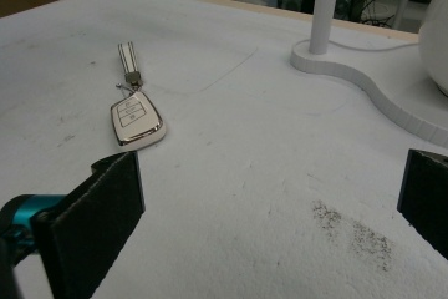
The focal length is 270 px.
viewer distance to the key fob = 22 cm
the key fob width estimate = 4 cm
